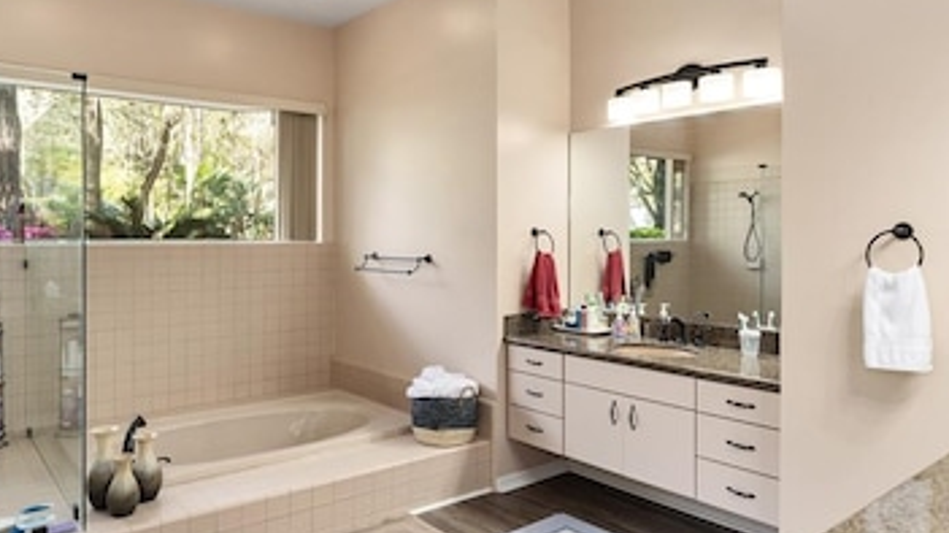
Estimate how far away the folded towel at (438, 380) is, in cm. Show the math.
Edges: (407, 387), (479, 387)
Physical size ≈ 38.3 cm
Size in the image = 479 - 407 = 72 px
Focal length ≈ 660 px
Distance from the camera = focal length · physical size / size in the image = 660 · 38.3 / 72 = 351.1 cm
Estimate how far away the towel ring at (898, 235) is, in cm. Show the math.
Edges: (863, 249), (925, 249)
Physical size ≈ 18.3 cm
Size in the image = 925 - 863 = 62 px
Distance from the camera = focal length · physical size / size in the image = 660 · 18.3 / 62 = 194.8 cm
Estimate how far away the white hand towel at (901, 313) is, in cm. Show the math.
Edges: (895, 271), (898, 372)
Physical size ≈ 29.1 cm
Size in the image = √((898 - 895)² + (372 - 271)²) = 101 px
Distance from the camera = focal length · physical size / size in the image = 660 · 29.1 / 101 = 190.2 cm
